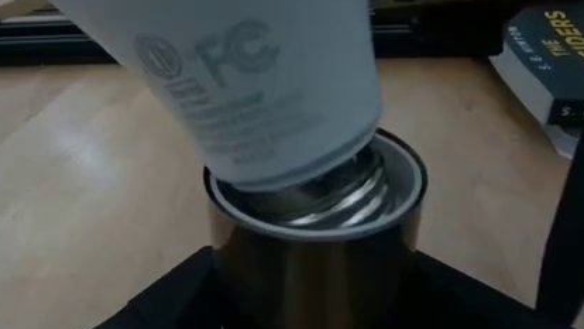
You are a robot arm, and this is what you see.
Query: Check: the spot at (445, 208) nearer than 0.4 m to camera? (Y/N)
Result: Y
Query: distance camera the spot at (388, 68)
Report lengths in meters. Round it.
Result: 0.35
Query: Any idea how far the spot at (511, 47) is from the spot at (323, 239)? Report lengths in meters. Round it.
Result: 0.26
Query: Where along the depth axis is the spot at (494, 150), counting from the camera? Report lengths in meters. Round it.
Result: 0.24
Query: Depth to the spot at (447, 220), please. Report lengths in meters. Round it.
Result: 0.19
